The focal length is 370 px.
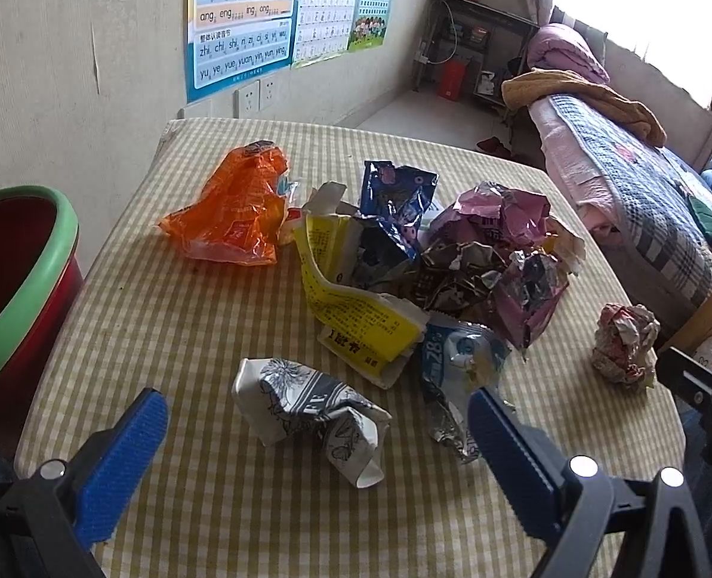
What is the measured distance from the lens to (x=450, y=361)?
20.8 cm

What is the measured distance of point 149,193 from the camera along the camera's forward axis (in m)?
0.302

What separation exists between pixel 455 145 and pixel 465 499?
171.0 cm

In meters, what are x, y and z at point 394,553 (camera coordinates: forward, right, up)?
(0.155, 0.024, -0.138)

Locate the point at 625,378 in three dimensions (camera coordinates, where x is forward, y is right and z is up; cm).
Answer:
(24.1, 22.9, -7.4)

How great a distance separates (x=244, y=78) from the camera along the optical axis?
71.0cm

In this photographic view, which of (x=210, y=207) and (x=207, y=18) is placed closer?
(x=210, y=207)

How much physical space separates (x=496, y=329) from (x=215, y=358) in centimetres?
18.6

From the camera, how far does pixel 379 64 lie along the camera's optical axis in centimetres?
148.3

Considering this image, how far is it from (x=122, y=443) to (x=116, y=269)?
0.215 meters

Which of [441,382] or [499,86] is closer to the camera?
[441,382]

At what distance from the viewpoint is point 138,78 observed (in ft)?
1.473

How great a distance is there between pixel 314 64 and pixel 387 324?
3.409ft

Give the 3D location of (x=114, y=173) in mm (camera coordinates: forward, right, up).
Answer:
(505, -406, 198)

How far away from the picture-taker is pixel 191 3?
44.9cm

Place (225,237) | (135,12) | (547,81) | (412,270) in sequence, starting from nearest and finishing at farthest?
(412,270) → (225,237) → (135,12) → (547,81)

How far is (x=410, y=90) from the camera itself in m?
2.105

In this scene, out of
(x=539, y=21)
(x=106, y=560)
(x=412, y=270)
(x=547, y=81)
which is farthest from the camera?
(x=539, y=21)

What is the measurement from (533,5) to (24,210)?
8.988 ft

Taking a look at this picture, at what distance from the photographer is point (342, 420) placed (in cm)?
16.4

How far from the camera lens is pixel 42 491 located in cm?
4.6

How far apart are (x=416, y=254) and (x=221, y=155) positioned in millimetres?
270

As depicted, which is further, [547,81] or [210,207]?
[547,81]
